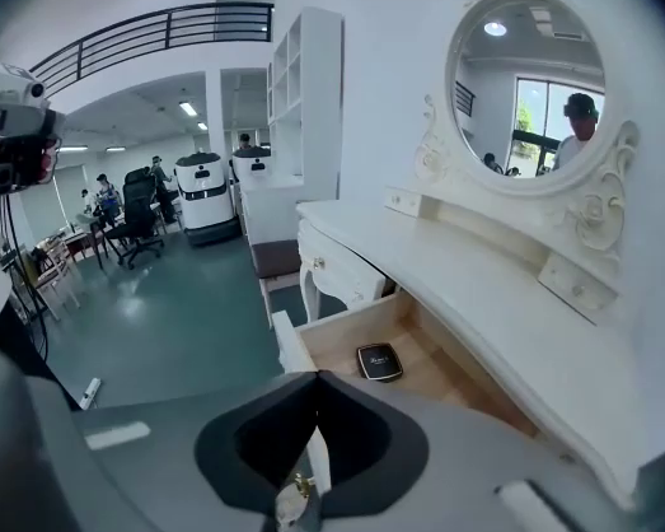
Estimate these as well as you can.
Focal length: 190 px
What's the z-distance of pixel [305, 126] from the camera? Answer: 1013 millimeters
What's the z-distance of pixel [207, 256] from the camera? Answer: 1860 millimeters
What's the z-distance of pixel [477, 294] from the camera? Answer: 271 millimeters
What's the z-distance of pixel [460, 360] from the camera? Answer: 299 millimeters
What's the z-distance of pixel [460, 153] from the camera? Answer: 511 millimeters
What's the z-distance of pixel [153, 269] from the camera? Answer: 1605 millimeters
